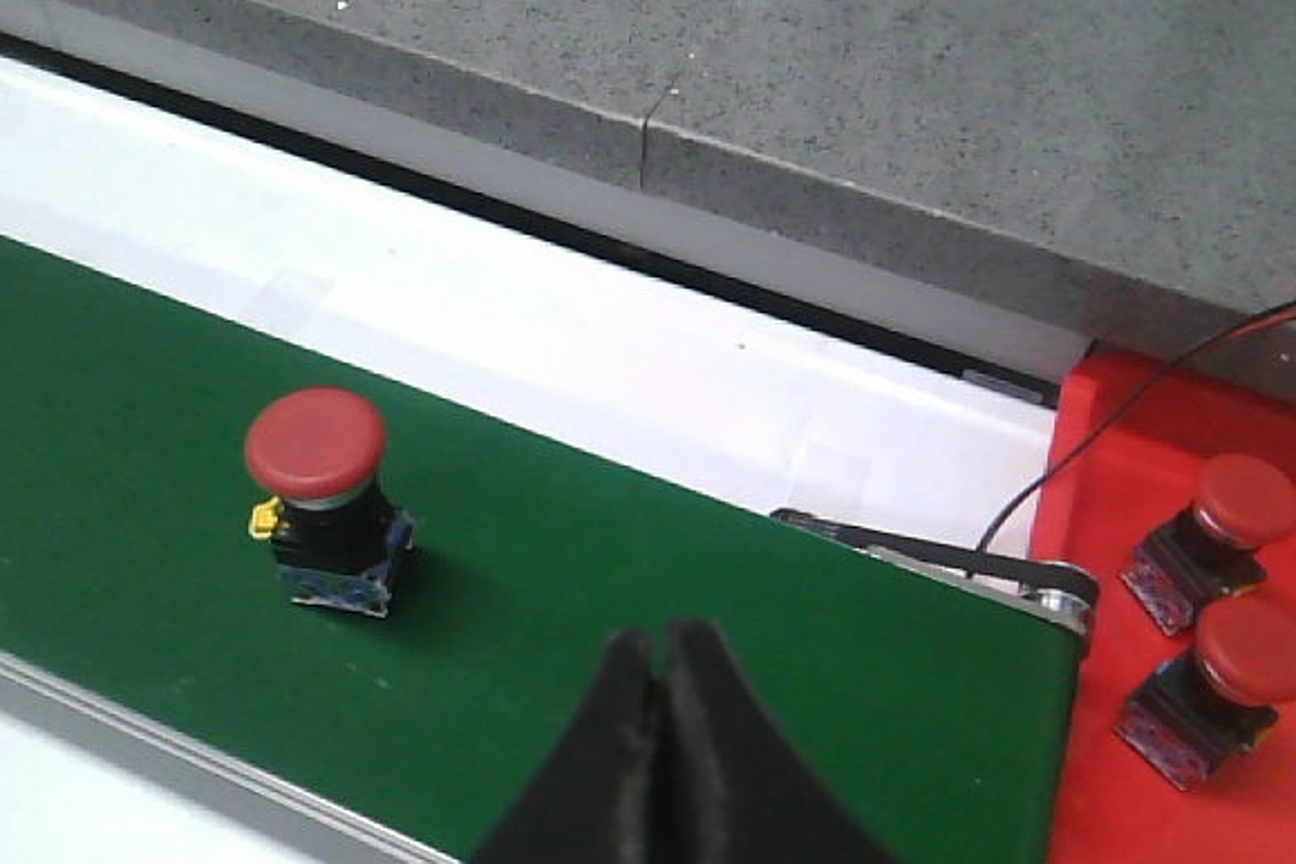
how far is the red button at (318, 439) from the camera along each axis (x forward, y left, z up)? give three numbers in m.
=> [0.300, 0.091, -0.007]
